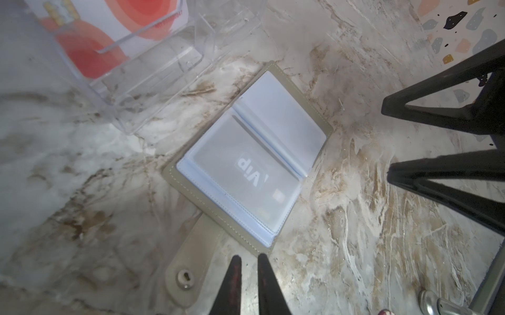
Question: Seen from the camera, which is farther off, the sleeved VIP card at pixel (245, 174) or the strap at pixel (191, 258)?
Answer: The sleeved VIP card, I'd say.

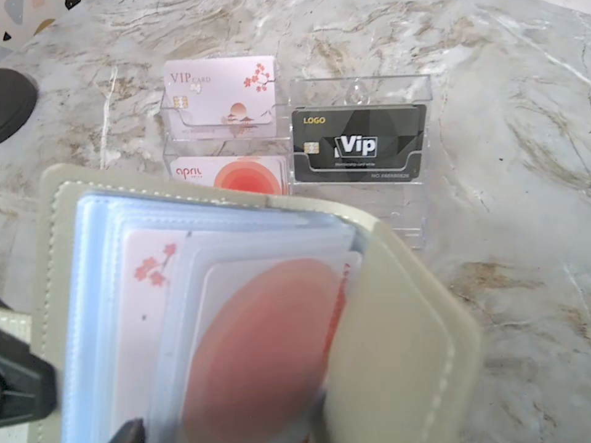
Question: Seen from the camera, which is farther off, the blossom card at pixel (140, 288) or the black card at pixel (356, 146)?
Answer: The black card, I'd say.

